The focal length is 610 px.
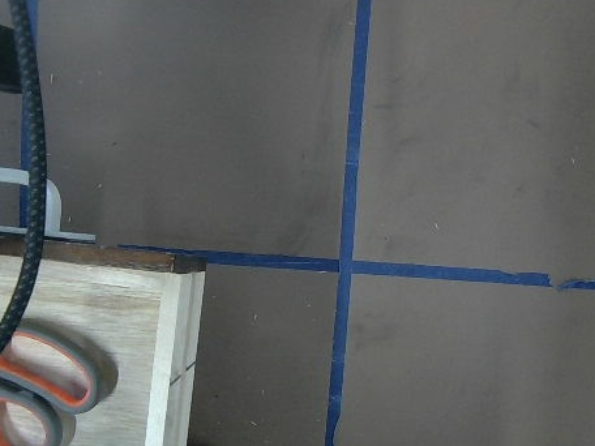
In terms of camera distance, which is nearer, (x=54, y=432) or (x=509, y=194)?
(x=54, y=432)

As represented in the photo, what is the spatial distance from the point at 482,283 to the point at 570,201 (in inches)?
3.50

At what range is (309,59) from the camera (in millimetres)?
447

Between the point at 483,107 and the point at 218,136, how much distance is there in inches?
7.71

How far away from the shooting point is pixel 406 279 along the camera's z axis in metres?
0.455

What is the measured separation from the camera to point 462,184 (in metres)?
0.448

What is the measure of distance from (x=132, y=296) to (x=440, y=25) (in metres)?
0.286

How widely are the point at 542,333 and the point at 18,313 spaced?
0.364 meters

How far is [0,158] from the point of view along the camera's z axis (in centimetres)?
46.4

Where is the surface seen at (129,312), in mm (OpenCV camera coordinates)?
(-98, 52, 354)

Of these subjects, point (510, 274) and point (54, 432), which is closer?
point (54, 432)

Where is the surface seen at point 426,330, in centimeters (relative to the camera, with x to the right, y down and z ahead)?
(9.8, 8.2, 45.7)

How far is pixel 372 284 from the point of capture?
0.457 metres

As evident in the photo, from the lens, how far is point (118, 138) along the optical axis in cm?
45.8

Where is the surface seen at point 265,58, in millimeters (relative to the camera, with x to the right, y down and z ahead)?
(-23, -120, 448)

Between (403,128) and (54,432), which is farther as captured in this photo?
(403,128)

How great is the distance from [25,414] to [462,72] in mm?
367

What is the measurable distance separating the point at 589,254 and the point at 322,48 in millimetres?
250

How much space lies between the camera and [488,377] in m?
0.457

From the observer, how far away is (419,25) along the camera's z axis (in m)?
0.441

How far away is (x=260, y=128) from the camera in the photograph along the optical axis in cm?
45.2
